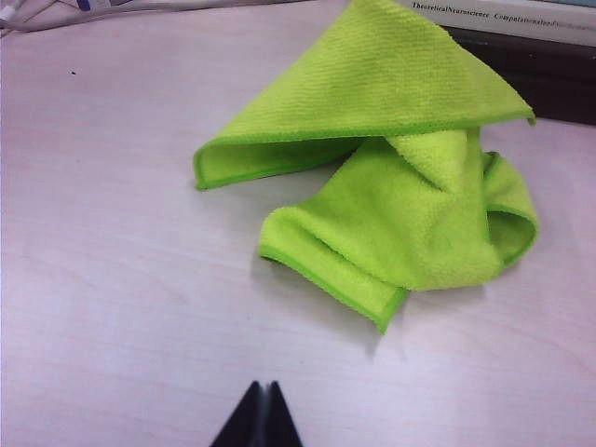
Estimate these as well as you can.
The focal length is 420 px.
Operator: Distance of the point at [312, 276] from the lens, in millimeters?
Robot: 206 mm.
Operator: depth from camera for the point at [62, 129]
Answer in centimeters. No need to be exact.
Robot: 30 cm.
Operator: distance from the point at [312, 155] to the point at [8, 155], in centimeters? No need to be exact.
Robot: 20 cm.
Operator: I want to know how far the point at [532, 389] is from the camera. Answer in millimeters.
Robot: 189 mm.
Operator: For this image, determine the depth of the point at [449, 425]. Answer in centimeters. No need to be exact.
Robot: 18 cm.
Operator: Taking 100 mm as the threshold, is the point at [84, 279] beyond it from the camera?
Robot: Yep.
